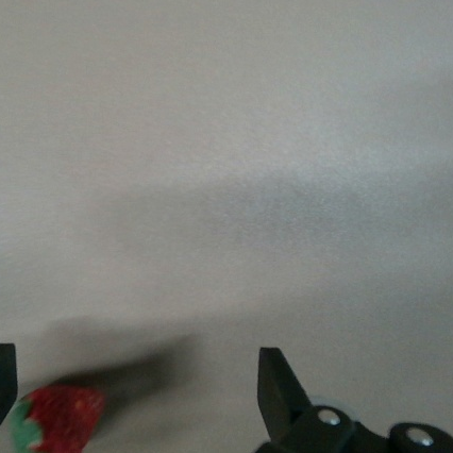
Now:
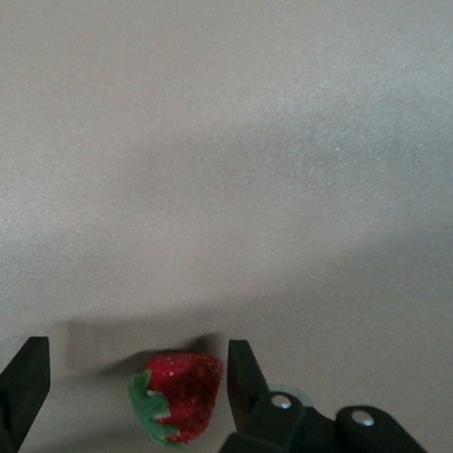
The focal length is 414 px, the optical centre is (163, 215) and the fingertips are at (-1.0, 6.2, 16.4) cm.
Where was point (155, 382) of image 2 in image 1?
[34, 411]
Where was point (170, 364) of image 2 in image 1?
[50, 395]
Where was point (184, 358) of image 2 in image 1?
[64, 391]
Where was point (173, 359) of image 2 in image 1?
[54, 391]
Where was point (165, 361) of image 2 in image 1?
[46, 392]
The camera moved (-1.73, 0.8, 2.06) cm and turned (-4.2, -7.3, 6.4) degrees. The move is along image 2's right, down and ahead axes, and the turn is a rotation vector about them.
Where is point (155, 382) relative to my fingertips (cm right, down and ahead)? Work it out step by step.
Same point in image 1: (34, 411)
Lens distortion: small
With the camera's turn undone = (34, 411) rotated by (4.2, 7.3, -6.4) degrees = (112, 380)
Disparity in x = 112 - 155 = -43 px
Pixels from centre = 112 - 163 = -51 px
Depth = (focal length * move right - pixels from centre * move ahead) / disparity = (414 * (-1.73) - (-51) * 2.06) / (-43) = (-716.22 - (-105.06)) / (-43) = -611.16 / (-43) = 14.2 cm
Right of the camera = (x - centre x) * depth / focal length = (155 - 163) * 14.2 / 414 = -0.3 cm
Down from the camera = (y - centre y) * depth / focal length = (382 - 215) * 14.2 / 414 = 5.7 cm
From the fingertips = (right, down, depth) - fingertips = (-0.3, 5.7, 14.2) - (-1.0, 6.2, 16.4) = (0.7, -0.5, -2.2) cm
Is that point where the fingertips would close? yes
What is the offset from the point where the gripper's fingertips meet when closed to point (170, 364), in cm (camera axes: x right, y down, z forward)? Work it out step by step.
Same point in image 1: (50, 395)
Lens distortion: small
With the camera's turn undone = (50, 395) rotated by (4.2, 7.3, -6.4) degrees = (125, 364)
Disparity in x = 125 - 170 = -45 px
Pixels from centre = 125 - 163 = -38 px
Depth = (focal length * move right - pixels from centre * move ahead) / disparity = (414 * (-1.73) - (-38) * 2.06) / (-45) = (-716.22 - (-78.28)) / (-45) = -637.94 / (-45) = 14.2 cm
Right of the camera = (x - centre x) * depth / focal length = (170 - 163) * 14.2 / 414 = 0.2 cm
Down from the camera = (y - centre y) * depth / focal length = (364 - 215) * 14.2 / 414 = 5.1 cm
From the fingertips = (right, down, depth) - fingertips = (0.2, 5.1, 14.2) - (-1.0, 6.2, 16.4) = (1.2, -1.1, -2.2) cm
Is that point where the fingertips would close? maybe
